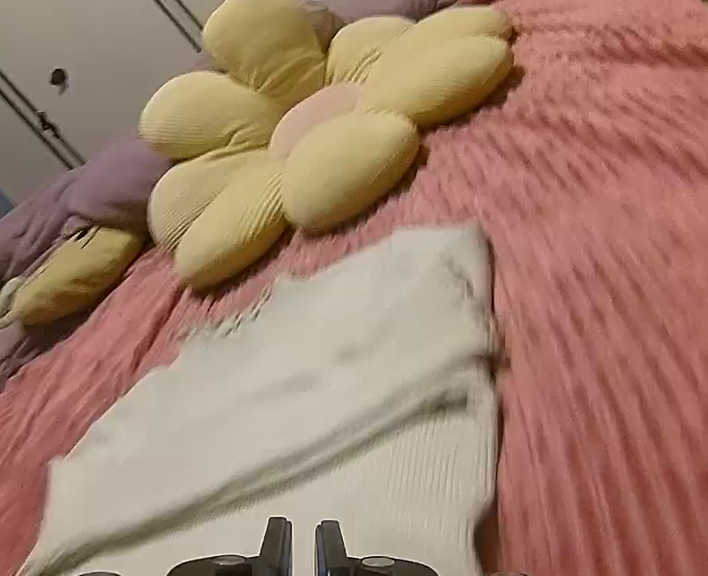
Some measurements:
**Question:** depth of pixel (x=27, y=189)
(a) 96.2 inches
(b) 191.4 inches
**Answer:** a

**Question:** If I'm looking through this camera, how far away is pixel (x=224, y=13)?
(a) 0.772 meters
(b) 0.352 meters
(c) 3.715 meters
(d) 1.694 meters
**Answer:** a

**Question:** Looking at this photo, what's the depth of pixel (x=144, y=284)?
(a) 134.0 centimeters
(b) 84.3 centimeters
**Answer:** b

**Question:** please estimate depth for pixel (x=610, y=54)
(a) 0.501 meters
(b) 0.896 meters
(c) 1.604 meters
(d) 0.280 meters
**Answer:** a

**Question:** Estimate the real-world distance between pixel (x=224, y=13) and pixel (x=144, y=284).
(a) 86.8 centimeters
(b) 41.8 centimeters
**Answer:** b

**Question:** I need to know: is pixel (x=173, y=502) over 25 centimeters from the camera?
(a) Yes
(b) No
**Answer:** a

